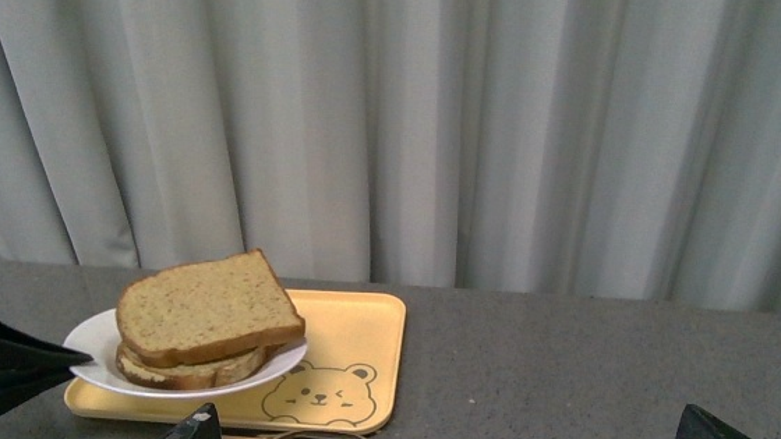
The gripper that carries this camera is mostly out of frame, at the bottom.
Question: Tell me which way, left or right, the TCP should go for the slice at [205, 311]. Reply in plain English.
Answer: Confirmed: left.

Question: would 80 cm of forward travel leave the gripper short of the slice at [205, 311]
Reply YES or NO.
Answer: NO.

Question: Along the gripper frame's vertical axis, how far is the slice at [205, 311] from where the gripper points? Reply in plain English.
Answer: You'd move 18.4 cm down.

